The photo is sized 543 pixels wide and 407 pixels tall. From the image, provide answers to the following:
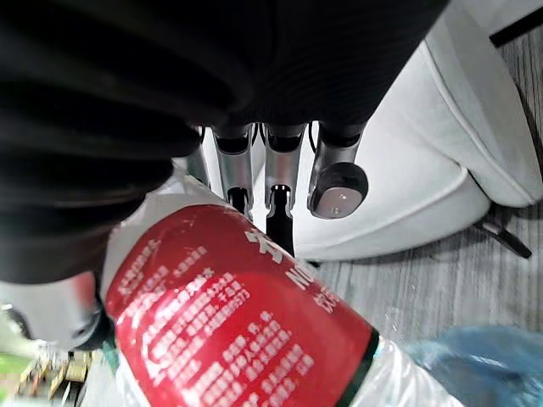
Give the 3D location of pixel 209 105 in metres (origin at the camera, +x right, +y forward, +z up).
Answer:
(-0.012, 0.054, 0.023)

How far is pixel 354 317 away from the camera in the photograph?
0.248 feet

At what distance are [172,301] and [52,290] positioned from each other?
1.10 inches

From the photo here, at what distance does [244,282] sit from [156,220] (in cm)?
3.3

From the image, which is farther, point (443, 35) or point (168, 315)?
point (443, 35)

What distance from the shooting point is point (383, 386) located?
63 millimetres

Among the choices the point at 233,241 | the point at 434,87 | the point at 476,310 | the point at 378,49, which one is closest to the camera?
the point at 378,49

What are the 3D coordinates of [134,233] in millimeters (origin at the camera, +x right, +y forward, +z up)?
(-37, 74, -6)

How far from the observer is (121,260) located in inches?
2.83

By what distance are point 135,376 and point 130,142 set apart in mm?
56

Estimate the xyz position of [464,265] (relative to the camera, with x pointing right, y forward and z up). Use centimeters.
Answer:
(45.1, 57.3, -11.8)

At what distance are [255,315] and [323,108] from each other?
2.22 inches

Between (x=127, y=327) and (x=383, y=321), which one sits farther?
(x=383, y=321)

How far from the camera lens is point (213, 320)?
2.48 inches

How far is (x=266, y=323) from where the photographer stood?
6.4 cm

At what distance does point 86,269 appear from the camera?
6.3 centimetres

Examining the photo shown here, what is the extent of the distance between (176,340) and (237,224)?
0.037 m

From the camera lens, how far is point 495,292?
508 mm

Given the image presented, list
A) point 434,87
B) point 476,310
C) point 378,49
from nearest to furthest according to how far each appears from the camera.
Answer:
1. point 378,49
2. point 434,87
3. point 476,310

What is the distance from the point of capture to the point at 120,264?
7.2 centimetres

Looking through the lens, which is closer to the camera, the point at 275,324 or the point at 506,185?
the point at 275,324

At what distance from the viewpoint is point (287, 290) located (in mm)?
72
